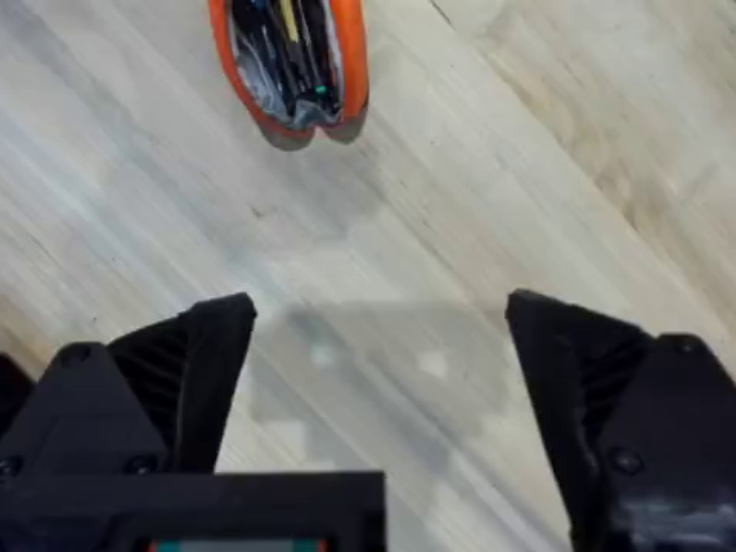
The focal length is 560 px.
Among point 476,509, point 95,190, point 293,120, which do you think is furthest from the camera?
point 476,509

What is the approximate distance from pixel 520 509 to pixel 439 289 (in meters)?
0.186

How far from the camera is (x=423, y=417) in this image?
1.421 feet

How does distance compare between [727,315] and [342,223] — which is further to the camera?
[727,315]

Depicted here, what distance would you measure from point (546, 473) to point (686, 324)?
0.545 feet

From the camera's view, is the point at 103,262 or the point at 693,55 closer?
the point at 103,262

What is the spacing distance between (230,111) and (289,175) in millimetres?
64

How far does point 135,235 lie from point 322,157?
148mm

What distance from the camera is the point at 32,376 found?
1.328ft

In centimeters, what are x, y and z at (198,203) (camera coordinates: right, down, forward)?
(-12.4, -5.4, 41.4)

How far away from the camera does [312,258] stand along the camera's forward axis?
1.387 feet

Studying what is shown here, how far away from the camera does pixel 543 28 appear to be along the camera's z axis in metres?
0.439

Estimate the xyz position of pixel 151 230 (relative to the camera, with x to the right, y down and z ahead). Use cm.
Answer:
(-15.8, -3.3, 41.1)

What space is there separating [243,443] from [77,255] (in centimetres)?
18.2

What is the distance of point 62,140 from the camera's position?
40.4cm

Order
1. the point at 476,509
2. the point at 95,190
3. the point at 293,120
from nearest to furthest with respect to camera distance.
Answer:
the point at 293,120 < the point at 95,190 < the point at 476,509

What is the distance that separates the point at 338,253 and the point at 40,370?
8.99 inches

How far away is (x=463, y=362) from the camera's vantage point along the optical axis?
436 mm

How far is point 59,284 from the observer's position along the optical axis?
405 millimetres

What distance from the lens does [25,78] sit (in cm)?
40.1

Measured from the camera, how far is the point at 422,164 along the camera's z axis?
0.430m

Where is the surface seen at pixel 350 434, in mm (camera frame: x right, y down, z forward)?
(-13, 120, 428)

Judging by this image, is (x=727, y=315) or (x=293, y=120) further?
(x=727, y=315)
